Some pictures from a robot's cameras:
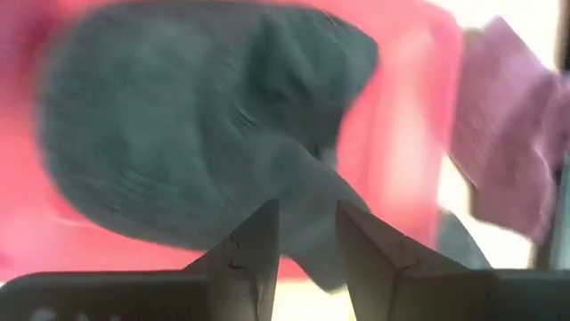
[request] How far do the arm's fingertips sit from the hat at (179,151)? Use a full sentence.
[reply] Distance from the claw tips to the hat at (179,151) is estimated at 10.9 cm.
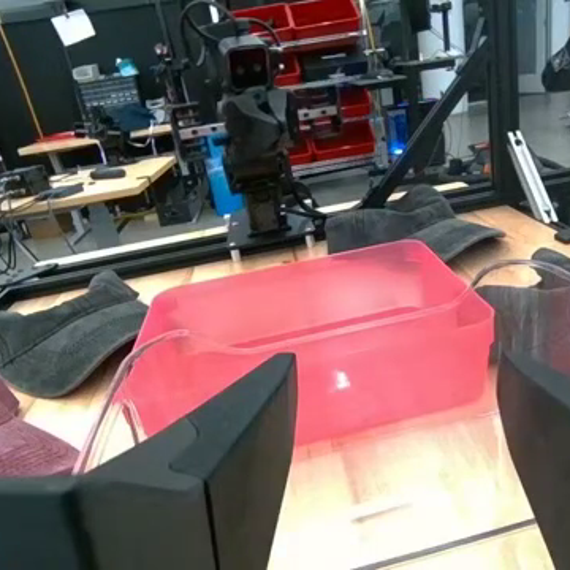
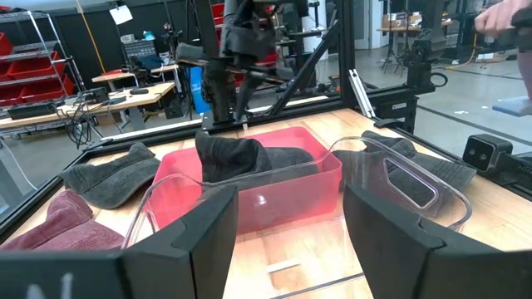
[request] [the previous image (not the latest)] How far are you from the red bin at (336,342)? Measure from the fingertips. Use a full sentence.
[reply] From the end effector fingertips to the red bin at (336,342) it is 22.6 cm.
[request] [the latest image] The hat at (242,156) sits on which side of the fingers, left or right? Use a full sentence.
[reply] In the photo, the hat at (242,156) is found to the left of the gripper.
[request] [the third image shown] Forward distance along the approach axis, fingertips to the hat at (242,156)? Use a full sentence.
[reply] The gripper's remaining advance to be level with the hat at (242,156) is 25.8 cm.
